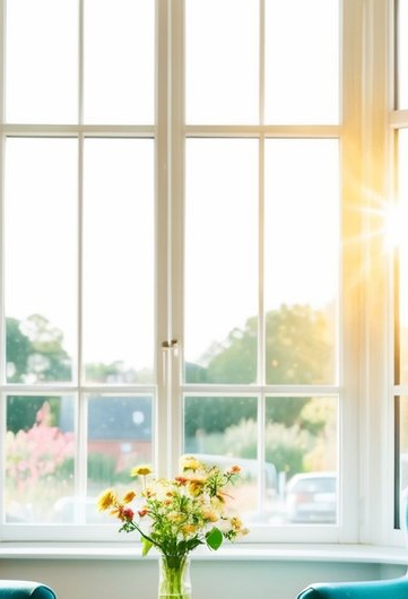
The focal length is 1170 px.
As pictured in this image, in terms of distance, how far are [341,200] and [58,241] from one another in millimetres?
1047

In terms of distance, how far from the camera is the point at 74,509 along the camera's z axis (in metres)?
4.21

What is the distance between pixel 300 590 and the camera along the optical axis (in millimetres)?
4043

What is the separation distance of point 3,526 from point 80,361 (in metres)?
0.65

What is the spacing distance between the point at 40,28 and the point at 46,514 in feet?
5.85

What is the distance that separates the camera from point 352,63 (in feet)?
14.2

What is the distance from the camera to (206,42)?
4347mm

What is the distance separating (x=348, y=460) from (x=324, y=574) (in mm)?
433

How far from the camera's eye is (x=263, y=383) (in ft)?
14.0

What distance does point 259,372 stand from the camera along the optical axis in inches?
168

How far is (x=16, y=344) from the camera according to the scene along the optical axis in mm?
4267

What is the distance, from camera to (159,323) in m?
4.26

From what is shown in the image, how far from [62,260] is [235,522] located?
1.28 meters

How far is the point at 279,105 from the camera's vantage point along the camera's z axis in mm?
4335

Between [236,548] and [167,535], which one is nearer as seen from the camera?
[167,535]

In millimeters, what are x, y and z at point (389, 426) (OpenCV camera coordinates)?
(662, 455, 4200)

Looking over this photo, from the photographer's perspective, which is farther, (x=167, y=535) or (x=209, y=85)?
(x=209, y=85)

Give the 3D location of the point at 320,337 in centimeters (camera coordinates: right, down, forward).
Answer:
(42, 14, 429)

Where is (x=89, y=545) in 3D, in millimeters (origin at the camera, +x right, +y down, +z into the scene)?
(-404, 871, 4132)

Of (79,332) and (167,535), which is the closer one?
(167,535)

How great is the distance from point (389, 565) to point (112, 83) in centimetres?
199
